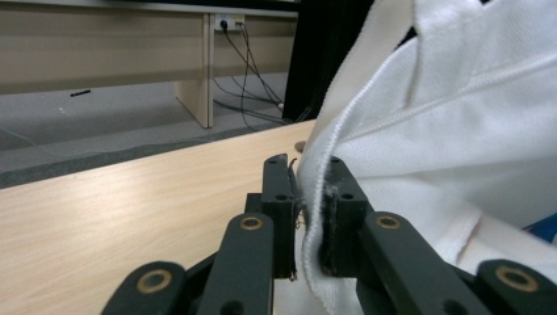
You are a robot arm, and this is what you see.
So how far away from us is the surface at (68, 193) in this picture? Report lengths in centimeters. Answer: 33.2 centimeters
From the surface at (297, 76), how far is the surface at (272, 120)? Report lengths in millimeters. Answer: 579 millimeters
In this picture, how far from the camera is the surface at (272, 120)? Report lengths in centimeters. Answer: 206.4 centimeters
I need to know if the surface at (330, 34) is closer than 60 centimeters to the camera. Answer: no
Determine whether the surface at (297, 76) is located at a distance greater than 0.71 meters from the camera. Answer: yes
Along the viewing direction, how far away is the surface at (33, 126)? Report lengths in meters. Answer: 1.581 meters
